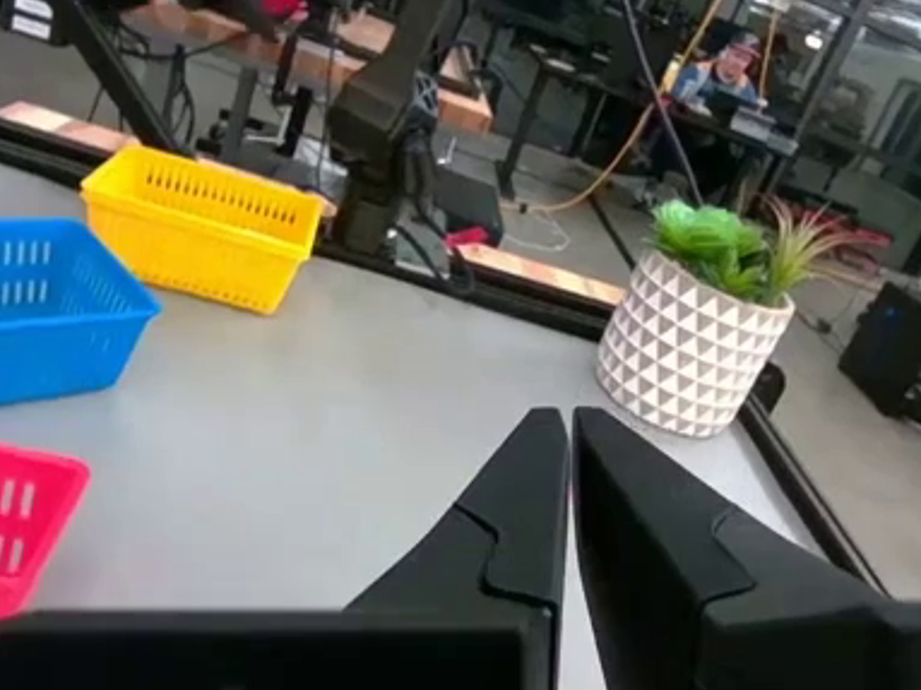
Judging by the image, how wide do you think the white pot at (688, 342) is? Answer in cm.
12.5

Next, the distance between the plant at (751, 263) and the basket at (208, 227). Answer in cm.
40.4

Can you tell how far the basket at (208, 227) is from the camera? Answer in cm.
51.5

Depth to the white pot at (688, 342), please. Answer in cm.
60.3

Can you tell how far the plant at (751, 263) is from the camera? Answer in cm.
62.0

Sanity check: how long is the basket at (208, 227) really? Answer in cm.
14.3

